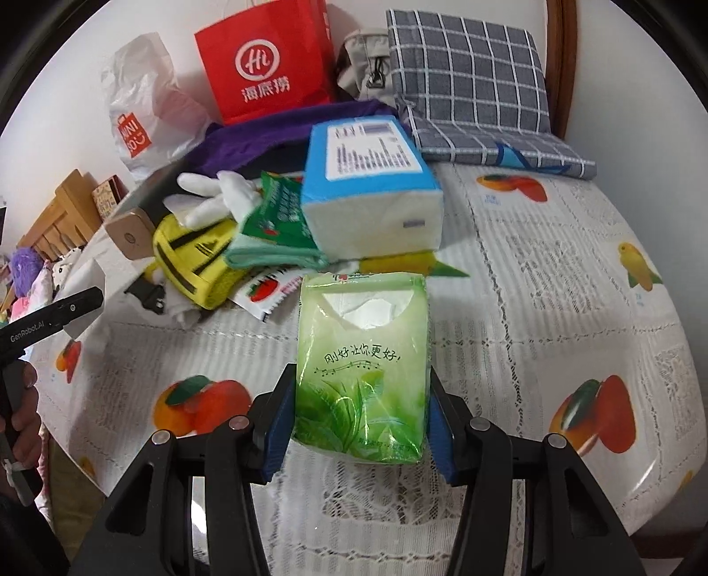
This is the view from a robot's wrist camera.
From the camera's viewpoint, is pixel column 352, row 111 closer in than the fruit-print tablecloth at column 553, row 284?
no

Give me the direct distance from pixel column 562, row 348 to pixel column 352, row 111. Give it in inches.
My estimate is 17.9 inches.

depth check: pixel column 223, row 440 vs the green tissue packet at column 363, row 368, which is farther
The green tissue packet at column 363, row 368, by depth.

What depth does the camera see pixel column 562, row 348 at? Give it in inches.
I'd estimate 5.3 inches.

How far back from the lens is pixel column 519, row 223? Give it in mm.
Somewhere near 206 millimetres.

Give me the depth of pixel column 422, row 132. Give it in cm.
Pixel column 422, row 132 sits about 27.5 centimetres away.

